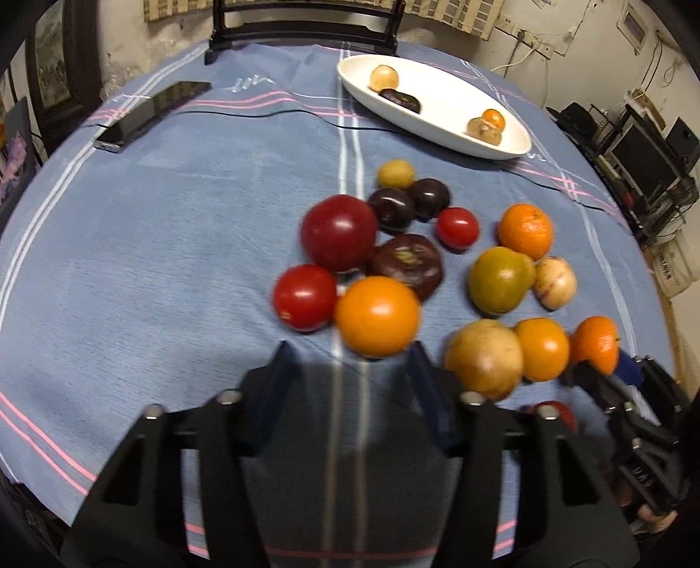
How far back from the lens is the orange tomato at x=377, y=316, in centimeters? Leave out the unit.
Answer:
10.6
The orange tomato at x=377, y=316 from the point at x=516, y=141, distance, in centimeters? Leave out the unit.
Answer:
30.9
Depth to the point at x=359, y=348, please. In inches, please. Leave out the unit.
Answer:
4.4
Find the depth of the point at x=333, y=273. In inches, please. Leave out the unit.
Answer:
5.3
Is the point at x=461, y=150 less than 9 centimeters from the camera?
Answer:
no
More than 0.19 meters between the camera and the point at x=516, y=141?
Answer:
yes
